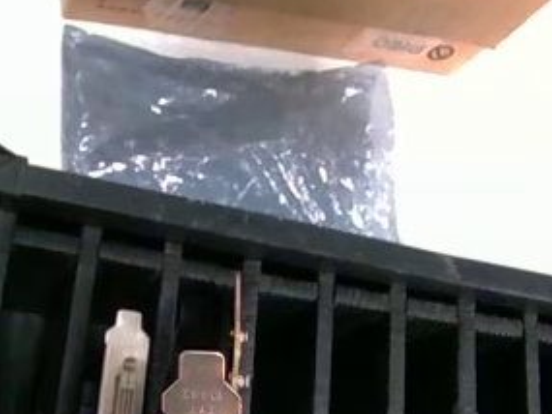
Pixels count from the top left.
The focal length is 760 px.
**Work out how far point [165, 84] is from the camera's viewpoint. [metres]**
approx. 0.515 metres

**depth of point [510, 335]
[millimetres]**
approx. 427 millimetres

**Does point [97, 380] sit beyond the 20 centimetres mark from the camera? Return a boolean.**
true

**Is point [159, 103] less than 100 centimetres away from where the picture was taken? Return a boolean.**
true

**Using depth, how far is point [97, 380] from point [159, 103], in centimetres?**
approx. 22.8 centimetres

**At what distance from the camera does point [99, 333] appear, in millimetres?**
approx. 352 millimetres

